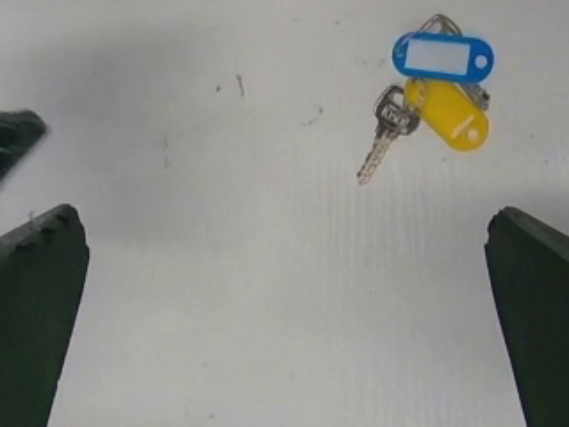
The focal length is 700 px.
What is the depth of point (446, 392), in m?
0.33
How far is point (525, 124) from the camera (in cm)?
31.4
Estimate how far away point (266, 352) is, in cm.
38.3
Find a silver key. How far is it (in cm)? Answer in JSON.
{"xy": [400, 118], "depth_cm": 34.7}
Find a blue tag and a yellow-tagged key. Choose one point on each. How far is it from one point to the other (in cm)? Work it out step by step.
Blue tag: pixel (423, 56), depth: about 33.6 cm
Yellow-tagged key: pixel (446, 109), depth: about 33.2 cm
Gap in the image plane: about 2.8 cm
Depth gap = 33.6 - 33.2 = 0.4 cm
Straight-line distance = sqrt(gap in the image plane^2 + depth gap^2) = sqrt(2.8^2 + 0.4^2) = 2.8 cm
